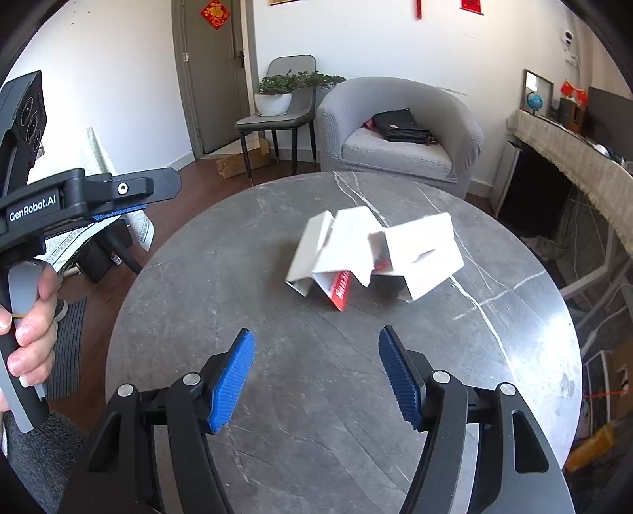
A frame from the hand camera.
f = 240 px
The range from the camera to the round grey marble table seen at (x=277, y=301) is 19.7 centimeters.
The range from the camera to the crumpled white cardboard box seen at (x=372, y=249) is 18.0 centimeters.
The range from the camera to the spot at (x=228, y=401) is 7.5 centimeters.
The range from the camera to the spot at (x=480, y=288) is 19.4 centimeters.
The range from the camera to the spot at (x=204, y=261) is 23.3 centimeters.
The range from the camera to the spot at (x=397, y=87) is 105.1 centimeters.
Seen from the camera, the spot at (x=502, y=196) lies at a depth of 108.6 centimeters.
